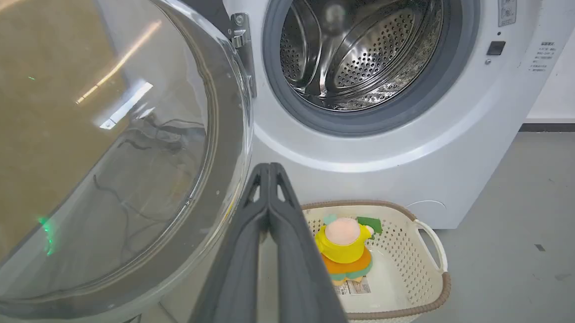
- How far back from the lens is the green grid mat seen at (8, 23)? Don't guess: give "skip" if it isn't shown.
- skip
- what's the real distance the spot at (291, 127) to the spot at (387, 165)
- about 21.6 cm
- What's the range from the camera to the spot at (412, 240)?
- about 52.9 cm
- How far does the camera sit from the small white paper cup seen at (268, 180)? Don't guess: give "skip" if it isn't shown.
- skip
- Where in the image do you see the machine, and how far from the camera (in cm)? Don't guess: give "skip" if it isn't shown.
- (380, 157), 52.1 cm
